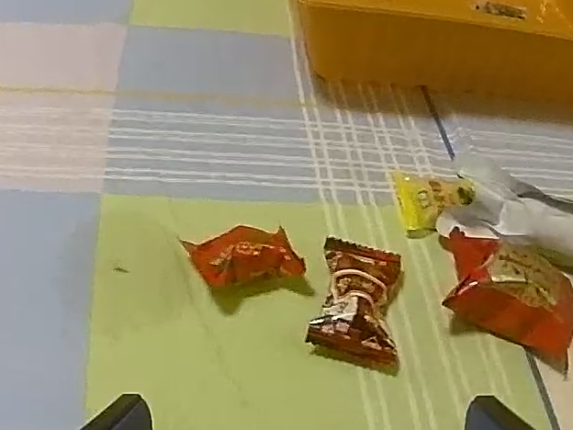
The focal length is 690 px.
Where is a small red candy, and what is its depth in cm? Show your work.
Location: (244, 254)
Opposite edges: (192, 263), (291, 247)
Size in the image = sqrt((291 - 192)^2 + (263 - 247)^2) = 100 px
Real size: about 3.9 cm
Distance = focal length * real size / size in the image = 690 * 3.9 / 100 = 26.9 cm
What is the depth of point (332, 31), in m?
0.342
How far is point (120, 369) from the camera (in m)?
0.233
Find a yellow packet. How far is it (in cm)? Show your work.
Location: (422, 200)
Opposite edges: (397, 204), (473, 186)
Size in the image = sqrt((473 - 397)^2 + (204 - 186)^2) = 78 px
Real size: about 3.6 cm
Distance = focal length * real size / size in the image = 690 * 3.6 / 78 = 31.8 cm
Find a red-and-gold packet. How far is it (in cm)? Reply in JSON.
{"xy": [352, 328], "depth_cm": 24.9}
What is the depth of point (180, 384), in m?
0.234
